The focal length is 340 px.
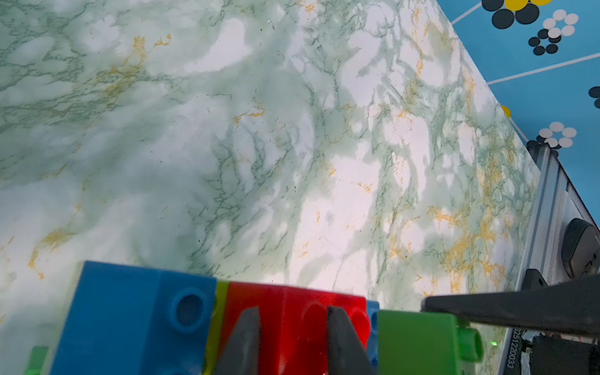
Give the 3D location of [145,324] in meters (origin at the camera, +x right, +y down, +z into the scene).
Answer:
(-0.037, 0.030, 0.086)

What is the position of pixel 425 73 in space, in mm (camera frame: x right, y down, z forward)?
(145, -126, 388)

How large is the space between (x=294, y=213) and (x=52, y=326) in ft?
0.506

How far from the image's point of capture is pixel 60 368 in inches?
3.52

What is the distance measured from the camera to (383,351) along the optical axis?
0.438 feet

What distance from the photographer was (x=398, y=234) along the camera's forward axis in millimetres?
323

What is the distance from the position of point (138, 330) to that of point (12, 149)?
0.143 m

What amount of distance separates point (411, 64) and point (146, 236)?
31.9 centimetres

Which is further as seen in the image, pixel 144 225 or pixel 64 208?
pixel 144 225

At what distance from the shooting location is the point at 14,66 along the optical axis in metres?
0.168

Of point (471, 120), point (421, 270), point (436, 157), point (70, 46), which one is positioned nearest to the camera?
point (70, 46)

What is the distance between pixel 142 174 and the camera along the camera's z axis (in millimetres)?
200

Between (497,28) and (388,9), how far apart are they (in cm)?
21.3

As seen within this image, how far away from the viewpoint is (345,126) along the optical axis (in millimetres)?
302

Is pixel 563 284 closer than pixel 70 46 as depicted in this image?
Yes

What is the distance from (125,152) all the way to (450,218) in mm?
318

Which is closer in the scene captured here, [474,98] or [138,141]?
[138,141]

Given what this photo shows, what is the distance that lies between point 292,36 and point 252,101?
0.245 feet

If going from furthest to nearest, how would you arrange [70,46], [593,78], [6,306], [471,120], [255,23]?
[593,78] > [471,120] > [255,23] > [70,46] > [6,306]

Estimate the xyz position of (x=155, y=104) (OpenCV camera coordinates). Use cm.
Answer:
(-9.2, -5.1, 20.8)

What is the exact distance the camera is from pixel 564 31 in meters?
0.439

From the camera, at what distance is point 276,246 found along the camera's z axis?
0.248 meters

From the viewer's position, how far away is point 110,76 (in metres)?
0.194
